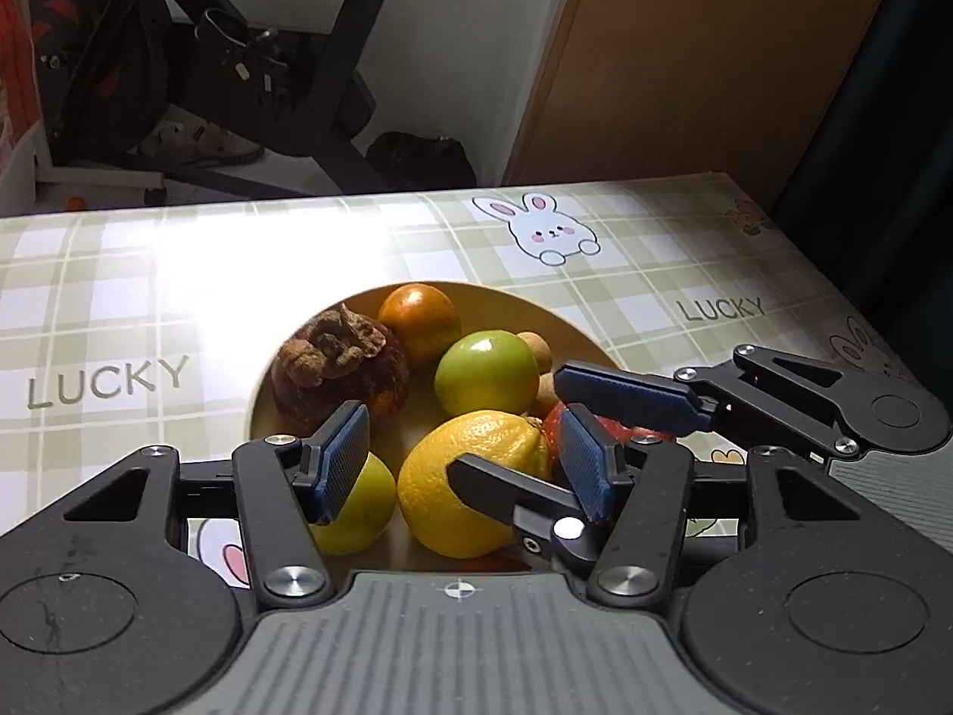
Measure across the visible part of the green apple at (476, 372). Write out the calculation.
Actual size ≈ 4.8 cm
Endpoints: (435, 374), (539, 371)
Size in pixels = sqrt((539 - 435)^2 + (374 - 371)^2) = 104 px
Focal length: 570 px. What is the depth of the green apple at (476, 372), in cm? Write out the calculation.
Depth = focal length * actual size / size in pixels = 570 * 4.8 / 104 = 26.3 cm
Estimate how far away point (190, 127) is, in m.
1.103
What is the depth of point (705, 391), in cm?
16.9
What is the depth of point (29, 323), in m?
0.252
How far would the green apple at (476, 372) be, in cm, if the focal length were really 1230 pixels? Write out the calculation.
Depth = focal length * actual size / size in pixels = 1230 * 4.8 / 104 = 56.8 cm
